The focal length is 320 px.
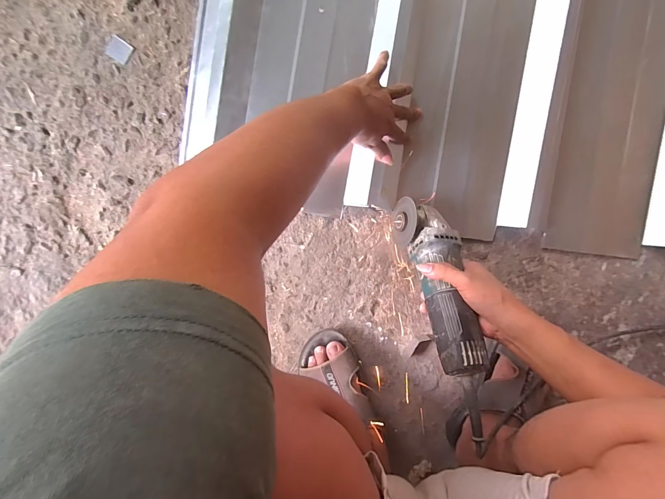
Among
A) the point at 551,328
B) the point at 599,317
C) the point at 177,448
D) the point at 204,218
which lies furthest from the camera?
the point at 599,317

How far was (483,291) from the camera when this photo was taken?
39.8 centimetres

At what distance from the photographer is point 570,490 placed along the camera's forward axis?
0.226 m

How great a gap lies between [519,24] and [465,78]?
11.7 centimetres

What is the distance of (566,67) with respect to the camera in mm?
506

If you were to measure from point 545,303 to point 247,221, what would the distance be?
0.592 meters

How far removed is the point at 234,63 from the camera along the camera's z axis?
19.01 inches

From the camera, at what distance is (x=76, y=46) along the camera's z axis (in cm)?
47.9

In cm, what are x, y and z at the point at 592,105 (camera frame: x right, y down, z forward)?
(41.5, -23.1, 51.9)

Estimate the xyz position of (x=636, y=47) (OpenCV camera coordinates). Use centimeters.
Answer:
(49.5, -32.9, 52.9)

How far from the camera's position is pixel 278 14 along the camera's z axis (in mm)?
489

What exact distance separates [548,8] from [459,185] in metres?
0.299

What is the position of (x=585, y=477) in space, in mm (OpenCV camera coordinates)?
(170, 153, 220)

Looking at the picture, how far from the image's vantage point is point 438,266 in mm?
431

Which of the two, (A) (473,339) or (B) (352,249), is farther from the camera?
(B) (352,249)

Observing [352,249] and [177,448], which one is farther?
[352,249]

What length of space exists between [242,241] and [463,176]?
473mm

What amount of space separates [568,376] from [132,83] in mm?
700

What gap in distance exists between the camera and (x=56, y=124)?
48.7 centimetres

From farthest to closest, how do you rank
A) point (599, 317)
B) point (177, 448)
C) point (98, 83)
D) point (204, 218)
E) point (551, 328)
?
1. point (599, 317)
2. point (98, 83)
3. point (551, 328)
4. point (204, 218)
5. point (177, 448)

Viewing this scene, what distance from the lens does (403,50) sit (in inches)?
18.51

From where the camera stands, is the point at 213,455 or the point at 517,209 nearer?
the point at 213,455

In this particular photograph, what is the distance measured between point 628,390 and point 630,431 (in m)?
0.152
